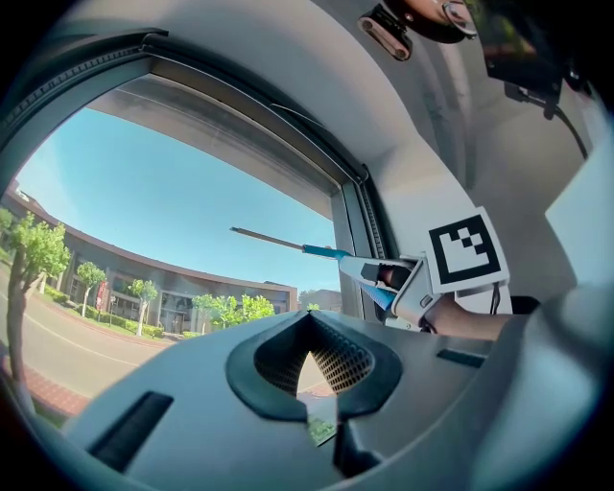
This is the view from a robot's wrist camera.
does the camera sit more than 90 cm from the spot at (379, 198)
No

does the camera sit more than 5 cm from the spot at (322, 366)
Yes

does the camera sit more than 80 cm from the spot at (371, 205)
No

